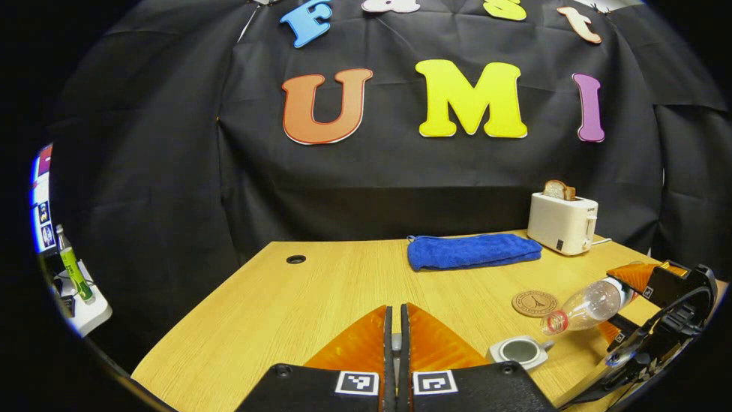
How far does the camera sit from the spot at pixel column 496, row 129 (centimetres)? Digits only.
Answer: 59.2
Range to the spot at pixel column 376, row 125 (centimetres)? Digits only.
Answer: 66.3
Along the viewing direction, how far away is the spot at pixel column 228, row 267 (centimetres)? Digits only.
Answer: 73.0
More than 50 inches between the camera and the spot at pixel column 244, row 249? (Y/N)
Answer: N
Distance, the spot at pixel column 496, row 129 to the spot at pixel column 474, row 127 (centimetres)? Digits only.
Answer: 7.0
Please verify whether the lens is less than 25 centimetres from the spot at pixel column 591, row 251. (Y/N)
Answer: N
